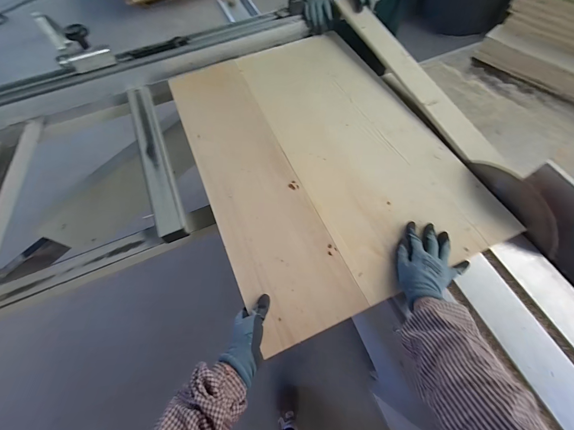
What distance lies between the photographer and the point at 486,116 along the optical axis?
0.660 m

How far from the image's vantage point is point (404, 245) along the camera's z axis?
1.591ft

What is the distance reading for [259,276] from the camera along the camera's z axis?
486 mm

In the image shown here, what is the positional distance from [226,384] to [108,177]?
1029 mm

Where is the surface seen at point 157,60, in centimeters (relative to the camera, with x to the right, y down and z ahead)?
(-38.9, -46.3, 74.9)

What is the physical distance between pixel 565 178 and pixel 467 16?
2042 millimetres

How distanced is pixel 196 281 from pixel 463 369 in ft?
5.274

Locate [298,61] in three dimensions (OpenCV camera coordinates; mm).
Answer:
(33, -457, 741)

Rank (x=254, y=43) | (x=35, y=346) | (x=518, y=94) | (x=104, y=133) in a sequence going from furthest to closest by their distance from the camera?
(x=104, y=133) → (x=35, y=346) → (x=254, y=43) → (x=518, y=94)

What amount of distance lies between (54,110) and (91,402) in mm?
1405

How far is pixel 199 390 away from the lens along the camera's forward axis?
31.7 cm

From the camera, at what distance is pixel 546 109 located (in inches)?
25.73

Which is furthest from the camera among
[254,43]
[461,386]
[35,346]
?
[35,346]

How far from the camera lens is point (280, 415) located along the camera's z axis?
1.013 m

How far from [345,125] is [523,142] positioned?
0.417m

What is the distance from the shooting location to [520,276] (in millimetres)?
494

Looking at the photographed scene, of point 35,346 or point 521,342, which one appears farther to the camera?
point 35,346

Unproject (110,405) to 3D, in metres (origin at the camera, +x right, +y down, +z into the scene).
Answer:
(-0.936, 1.012, 1.324)

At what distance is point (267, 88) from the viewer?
71.0 centimetres

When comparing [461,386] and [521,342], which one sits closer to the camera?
[461,386]

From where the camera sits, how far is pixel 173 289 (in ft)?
5.099

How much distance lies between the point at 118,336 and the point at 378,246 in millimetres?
1496
